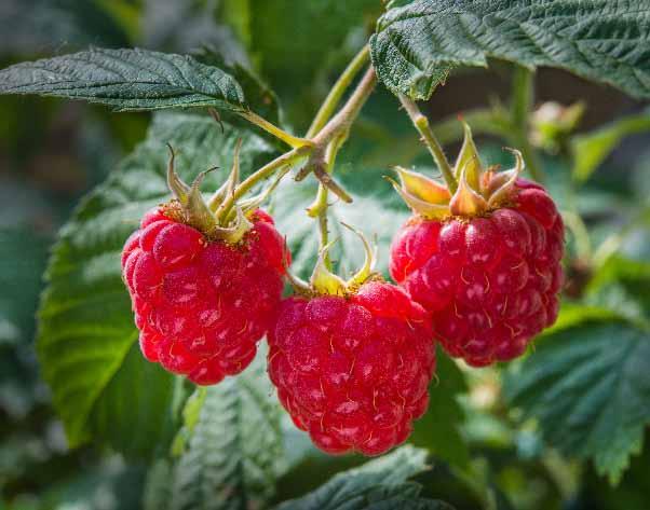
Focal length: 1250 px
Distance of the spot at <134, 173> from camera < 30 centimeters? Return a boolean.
true
